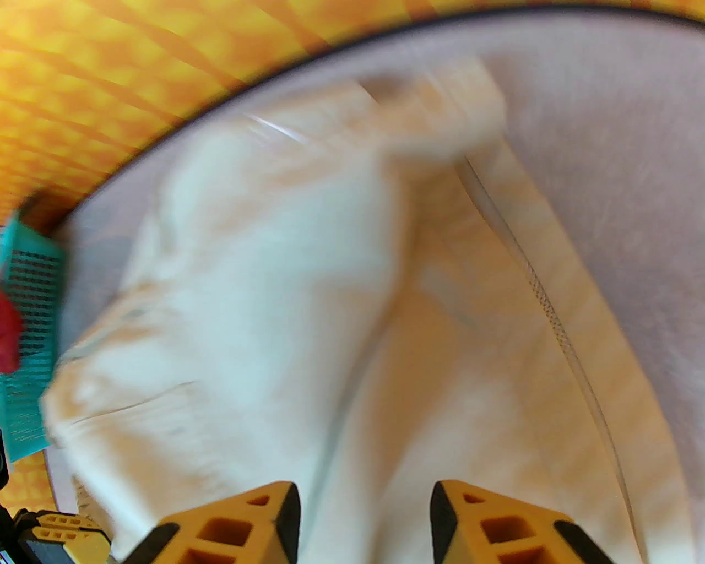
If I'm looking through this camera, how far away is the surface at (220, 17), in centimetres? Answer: 16.1 centimetres.
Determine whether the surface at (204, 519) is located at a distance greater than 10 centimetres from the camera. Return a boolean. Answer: False
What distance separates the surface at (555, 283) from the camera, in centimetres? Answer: It's about 12.6 centimetres away.
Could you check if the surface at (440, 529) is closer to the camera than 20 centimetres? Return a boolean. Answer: True
